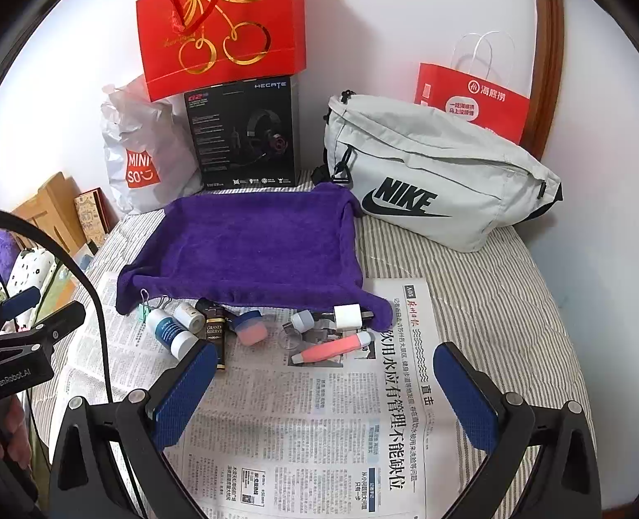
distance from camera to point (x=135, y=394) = 6.0 cm
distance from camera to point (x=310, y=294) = 28.4 cm
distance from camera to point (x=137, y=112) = 30.9 cm
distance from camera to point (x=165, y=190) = 45.0 cm
